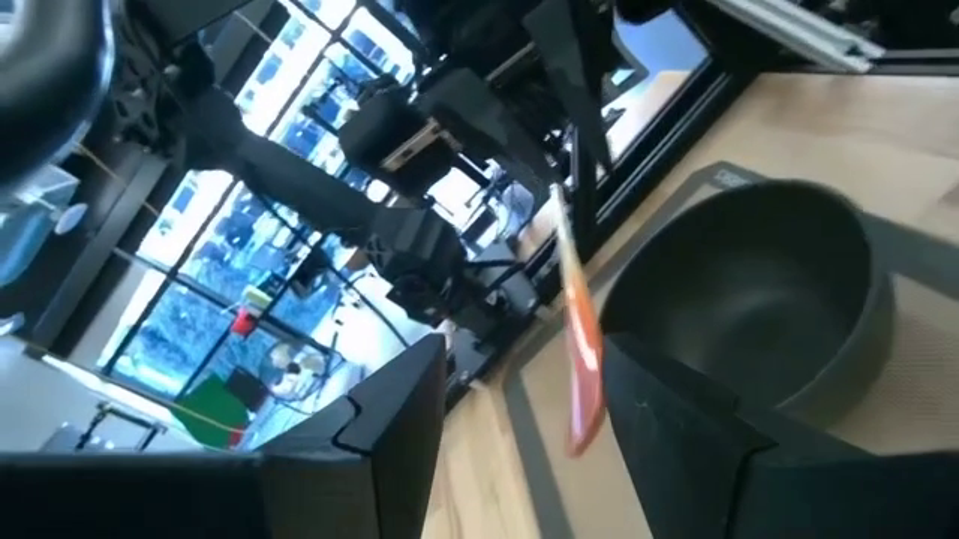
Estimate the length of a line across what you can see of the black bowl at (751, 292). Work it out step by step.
Physical size ≈ 14.1 cm
Edges: (658, 232), (889, 345)
Size in the image = √((889 - 658)² + (345 - 232)²) = 257 px
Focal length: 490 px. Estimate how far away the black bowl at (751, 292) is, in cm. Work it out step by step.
Depth = focal length · physical size / size in the image = 490 · 14.1 / 257 = 26.9 cm
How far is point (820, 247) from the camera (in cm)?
25.4
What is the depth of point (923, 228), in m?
0.26
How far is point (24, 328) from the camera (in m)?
4.24
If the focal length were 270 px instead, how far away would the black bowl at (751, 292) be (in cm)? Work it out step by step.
Depth = focal length · physical size / size in the image = 270 · 14.1 / 257 = 14.8 cm
